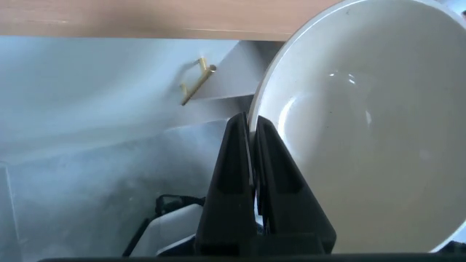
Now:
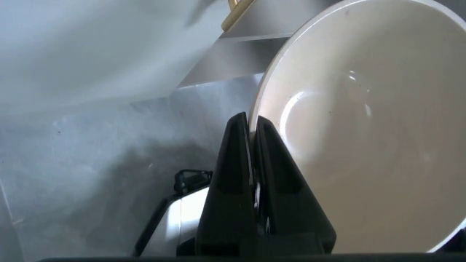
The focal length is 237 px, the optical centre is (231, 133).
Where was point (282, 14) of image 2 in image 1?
[235, 84]
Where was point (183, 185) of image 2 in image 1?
[162, 207]
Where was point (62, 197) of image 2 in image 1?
[61, 220]
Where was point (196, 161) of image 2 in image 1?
[176, 190]
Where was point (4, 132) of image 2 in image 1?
[20, 166]
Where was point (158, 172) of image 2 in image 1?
[143, 199]
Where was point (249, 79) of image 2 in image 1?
[222, 122]
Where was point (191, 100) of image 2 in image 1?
[173, 140]
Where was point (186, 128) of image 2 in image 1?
[168, 162]
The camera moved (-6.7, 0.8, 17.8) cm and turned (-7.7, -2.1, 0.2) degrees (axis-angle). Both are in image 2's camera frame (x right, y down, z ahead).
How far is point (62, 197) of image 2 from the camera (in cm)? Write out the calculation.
In image 1: (61, 220)
Lens distortion: small
Without the rotation = (61, 220) rotated by (7.7, 2.1, -0.2) degrees = (80, 184)
Shift in x = 80 - 62 = 18 px
Pixels from centre = 80 - 231 = -151 px
Depth = (focal length * move right - pixels from centre * move ahead) / shift = (237 * (-6.7) - (-151) * 17.8) / 18 = (-1587.9 - (-2687.8)) / 18 = 1099.9 / 18 = 61.1 cm
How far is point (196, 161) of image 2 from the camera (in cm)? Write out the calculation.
In image 1: (176, 190)
Lens distortion: small
Without the rotation = (176, 190) rotated by (7.7, 2.1, -0.2) degrees = (186, 157)
Shift in x = 186 - 196 = -10 px
Pixels from centre = 186 - 231 = -45 px
Depth = (focal length * move right - pixels from centre * move ahead) / shift = (237 * (-6.7) - (-45) * 17.8) / (-10) = (-1587.9 - (-801)) / (-10) = -786.9 / (-10) = 78.7 cm
